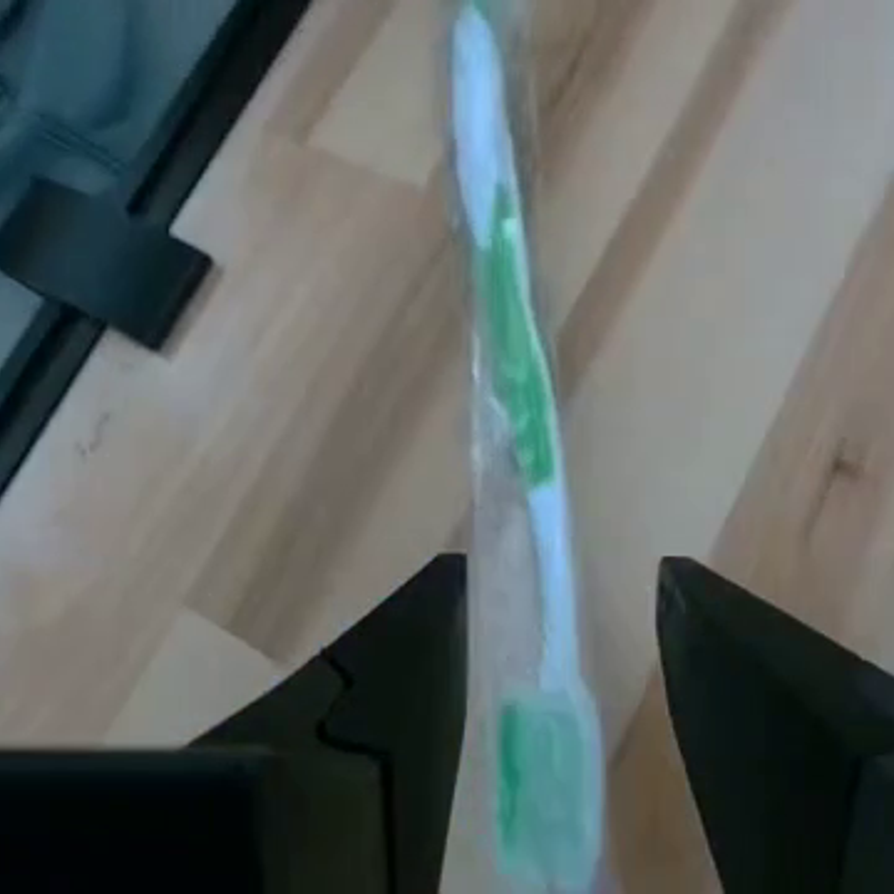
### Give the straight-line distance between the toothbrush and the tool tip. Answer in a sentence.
The toothbrush sits 1.6 in from the gripper's fingertips.

